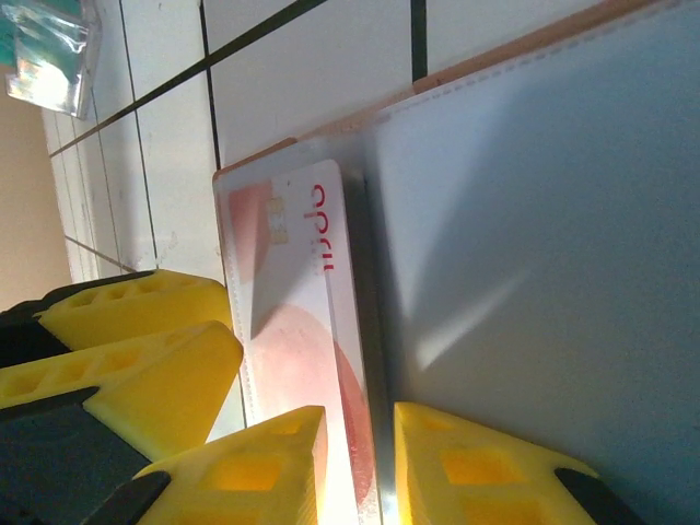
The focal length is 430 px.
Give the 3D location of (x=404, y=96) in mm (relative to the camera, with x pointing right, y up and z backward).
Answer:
(11, 35, -87)

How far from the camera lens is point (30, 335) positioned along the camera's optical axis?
5.51 inches

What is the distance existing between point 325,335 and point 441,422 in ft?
0.108

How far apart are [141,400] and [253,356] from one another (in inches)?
1.39

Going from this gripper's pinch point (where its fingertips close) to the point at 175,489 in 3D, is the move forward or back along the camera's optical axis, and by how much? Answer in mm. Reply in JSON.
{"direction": "back", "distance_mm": 33}

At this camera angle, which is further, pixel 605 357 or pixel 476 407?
pixel 476 407

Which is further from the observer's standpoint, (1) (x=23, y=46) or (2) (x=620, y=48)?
(1) (x=23, y=46)

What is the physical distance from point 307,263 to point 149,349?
0.172 ft

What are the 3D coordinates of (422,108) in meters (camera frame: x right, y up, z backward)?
(0.014, 0.030, -0.082)

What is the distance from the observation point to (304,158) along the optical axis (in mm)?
100

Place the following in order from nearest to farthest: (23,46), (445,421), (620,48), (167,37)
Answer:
1. (620,48)
2. (445,421)
3. (167,37)
4. (23,46)

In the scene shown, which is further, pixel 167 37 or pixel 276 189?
pixel 167 37

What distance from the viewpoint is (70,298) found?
15.1 centimetres

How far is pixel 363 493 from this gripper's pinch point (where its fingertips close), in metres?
0.019

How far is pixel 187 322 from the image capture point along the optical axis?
0.492 feet

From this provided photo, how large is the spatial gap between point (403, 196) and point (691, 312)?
51 mm

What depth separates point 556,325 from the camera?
6.8 centimetres

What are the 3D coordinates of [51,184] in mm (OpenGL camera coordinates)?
(-417, 116, -599)

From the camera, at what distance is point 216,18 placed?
14.4cm

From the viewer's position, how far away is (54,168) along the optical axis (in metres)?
0.528

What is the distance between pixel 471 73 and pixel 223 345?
9.5 centimetres

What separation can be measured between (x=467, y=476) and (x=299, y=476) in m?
0.029

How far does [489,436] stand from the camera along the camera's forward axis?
72 millimetres

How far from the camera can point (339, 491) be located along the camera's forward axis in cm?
10.5

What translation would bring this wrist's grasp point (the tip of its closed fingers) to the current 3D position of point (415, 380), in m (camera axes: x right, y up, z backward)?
(0.012, 0.010, -0.002)

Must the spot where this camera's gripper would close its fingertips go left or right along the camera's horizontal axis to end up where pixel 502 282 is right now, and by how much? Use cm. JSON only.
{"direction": "right", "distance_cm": 2.4}

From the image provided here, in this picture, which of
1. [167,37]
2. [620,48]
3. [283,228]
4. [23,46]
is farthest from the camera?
[23,46]
